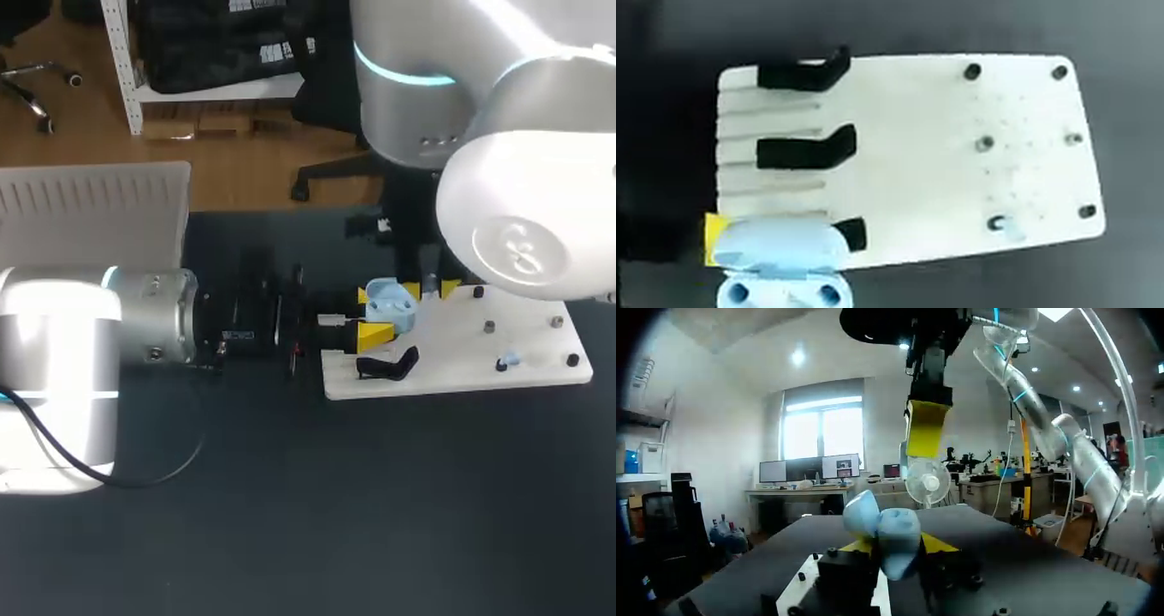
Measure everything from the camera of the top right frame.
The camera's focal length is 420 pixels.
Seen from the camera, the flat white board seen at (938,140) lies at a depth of 12.2 inches.
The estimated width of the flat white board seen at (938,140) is 6.2 inches.
